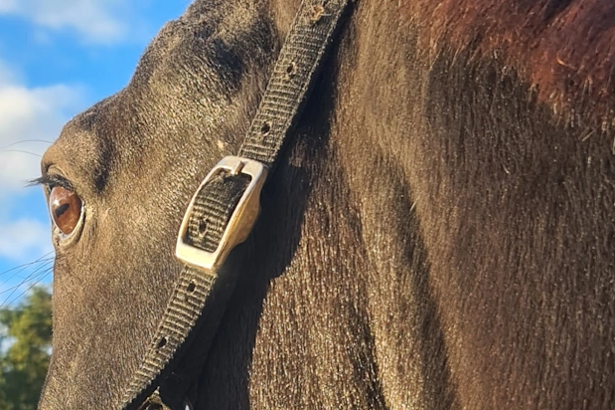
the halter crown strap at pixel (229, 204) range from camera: 27.3 inches.
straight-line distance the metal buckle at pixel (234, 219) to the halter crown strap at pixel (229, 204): 0.4 inches.
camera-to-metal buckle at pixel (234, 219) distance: 27.1 inches.
